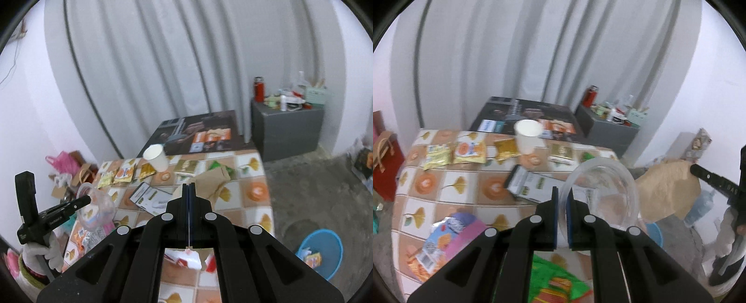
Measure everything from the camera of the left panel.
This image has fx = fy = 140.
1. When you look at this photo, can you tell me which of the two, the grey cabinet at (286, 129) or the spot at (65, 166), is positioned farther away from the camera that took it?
The farther one is the spot at (65, 166).
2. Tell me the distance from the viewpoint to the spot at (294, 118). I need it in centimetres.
It's about 74 centimetres away.
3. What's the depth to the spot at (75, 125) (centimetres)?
Approximately 92 centimetres.
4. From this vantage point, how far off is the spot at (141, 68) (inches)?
It's about 36 inches away.
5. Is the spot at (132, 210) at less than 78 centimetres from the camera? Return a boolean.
True
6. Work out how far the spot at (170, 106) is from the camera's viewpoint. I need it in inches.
Its depth is about 43 inches.
